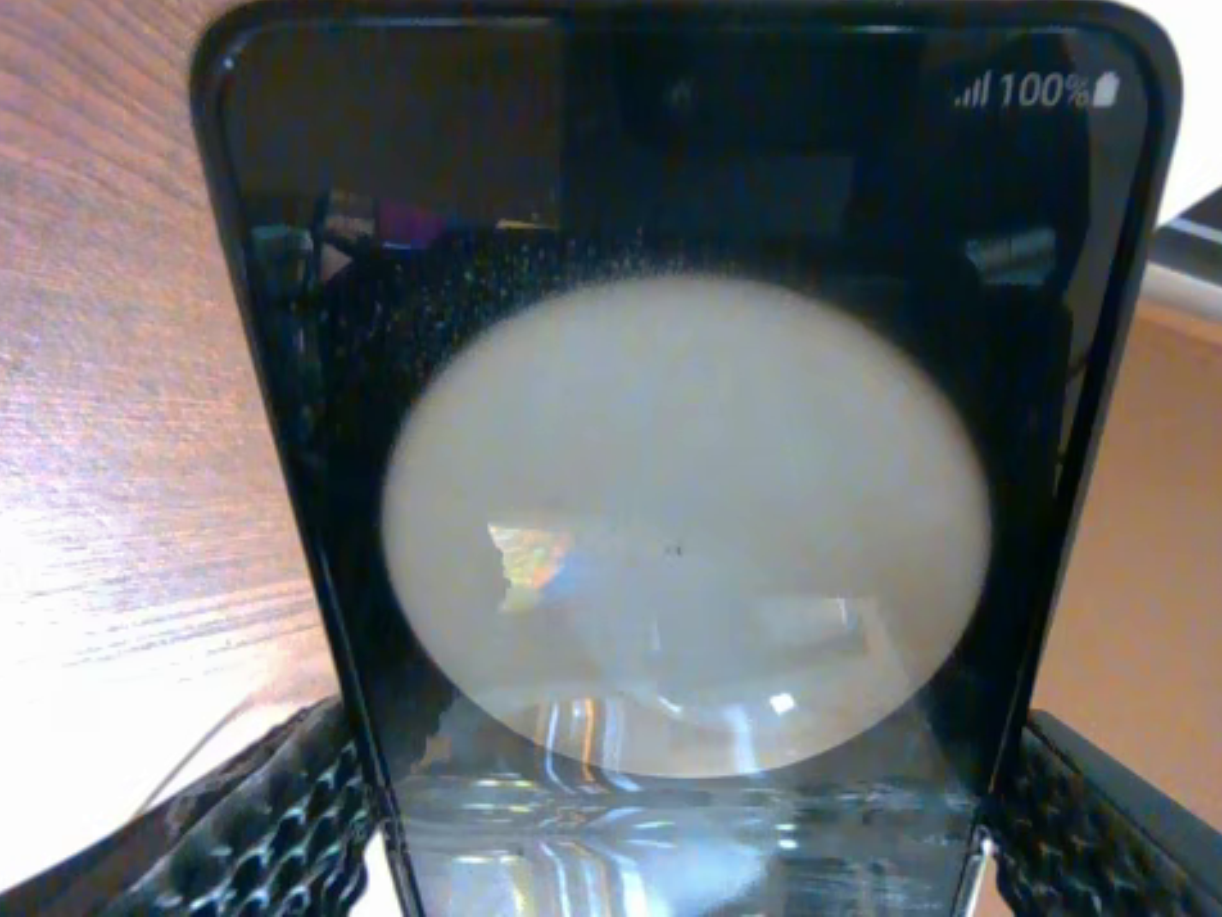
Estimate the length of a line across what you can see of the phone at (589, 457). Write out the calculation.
Physical span ≈ 7.2 cm
Edges: (281, 457), (1089, 457)
Span in pixels = 1089 - 281 = 808 px
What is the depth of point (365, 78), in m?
0.061
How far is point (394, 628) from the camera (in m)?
0.082
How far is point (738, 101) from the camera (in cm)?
6.2
